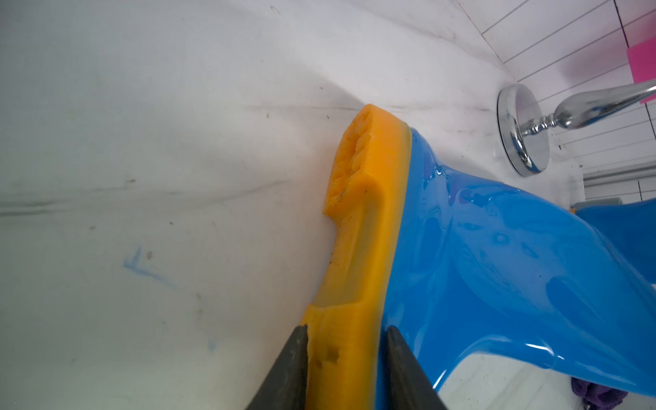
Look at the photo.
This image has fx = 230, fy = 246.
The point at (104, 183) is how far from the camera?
4.1 inches
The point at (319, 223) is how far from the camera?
6.4 inches
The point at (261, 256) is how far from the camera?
5.5 inches
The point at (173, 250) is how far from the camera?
4.5 inches
